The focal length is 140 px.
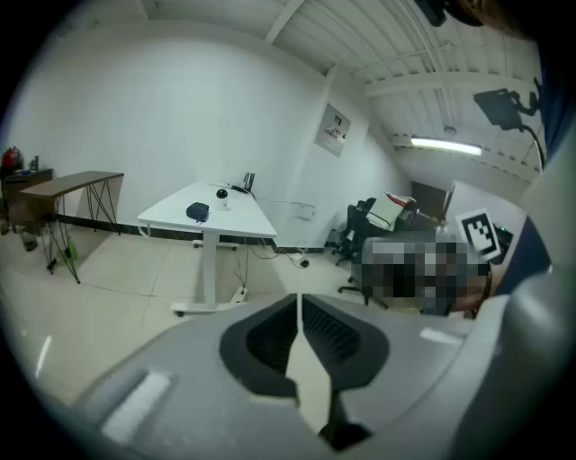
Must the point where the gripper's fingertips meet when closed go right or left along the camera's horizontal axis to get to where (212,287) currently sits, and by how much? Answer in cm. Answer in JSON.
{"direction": "left", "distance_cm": 48.3}

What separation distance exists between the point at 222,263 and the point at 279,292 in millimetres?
689

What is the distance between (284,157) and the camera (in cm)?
159.3

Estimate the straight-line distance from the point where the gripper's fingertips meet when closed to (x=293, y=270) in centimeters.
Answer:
164.1

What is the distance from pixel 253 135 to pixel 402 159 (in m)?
3.523

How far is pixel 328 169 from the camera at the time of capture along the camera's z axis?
1705 millimetres

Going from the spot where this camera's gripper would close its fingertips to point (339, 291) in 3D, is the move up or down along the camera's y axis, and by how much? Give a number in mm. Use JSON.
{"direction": "down", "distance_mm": 698}

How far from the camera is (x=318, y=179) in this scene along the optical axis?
171.3 cm

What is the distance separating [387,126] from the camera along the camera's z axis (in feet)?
6.629

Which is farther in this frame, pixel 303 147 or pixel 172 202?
pixel 303 147

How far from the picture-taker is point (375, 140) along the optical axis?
2.085m

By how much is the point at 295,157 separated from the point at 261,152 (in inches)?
17.69

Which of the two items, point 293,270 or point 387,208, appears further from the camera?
point 293,270

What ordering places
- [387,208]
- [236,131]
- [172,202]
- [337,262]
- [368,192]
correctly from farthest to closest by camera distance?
1. [368,192]
2. [337,262]
3. [236,131]
4. [387,208]
5. [172,202]

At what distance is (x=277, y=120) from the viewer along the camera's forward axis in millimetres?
1356

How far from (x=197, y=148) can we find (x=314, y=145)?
1.331 meters

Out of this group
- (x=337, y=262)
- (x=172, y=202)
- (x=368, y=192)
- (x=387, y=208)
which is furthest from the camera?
(x=368, y=192)

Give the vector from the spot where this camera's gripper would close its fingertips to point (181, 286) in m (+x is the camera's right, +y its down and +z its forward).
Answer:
(-0.957, 0.438, 0.799)

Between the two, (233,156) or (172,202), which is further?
(233,156)

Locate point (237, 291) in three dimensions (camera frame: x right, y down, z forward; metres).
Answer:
(-0.495, 0.560, 1.088)

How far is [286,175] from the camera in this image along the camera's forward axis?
169.7 centimetres

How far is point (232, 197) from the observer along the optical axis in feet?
3.326

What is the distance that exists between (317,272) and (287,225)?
759 mm

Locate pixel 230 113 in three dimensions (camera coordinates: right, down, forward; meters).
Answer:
(-0.666, -1.237, 1.116)

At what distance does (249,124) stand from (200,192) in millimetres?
1013

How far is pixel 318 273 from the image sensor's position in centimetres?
176.8

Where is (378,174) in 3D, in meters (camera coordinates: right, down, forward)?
(1.765, -1.119, 2.427)
